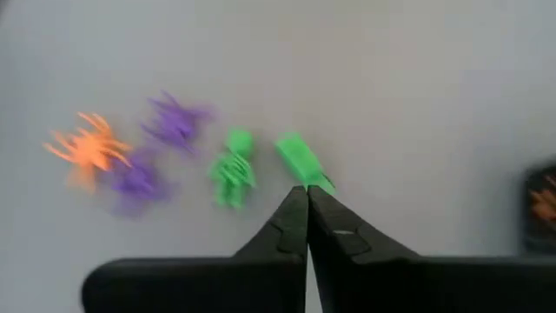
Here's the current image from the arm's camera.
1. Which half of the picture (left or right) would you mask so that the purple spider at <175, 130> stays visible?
Right.
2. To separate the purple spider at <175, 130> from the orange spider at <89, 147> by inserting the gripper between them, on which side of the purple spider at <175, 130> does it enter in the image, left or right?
Left.
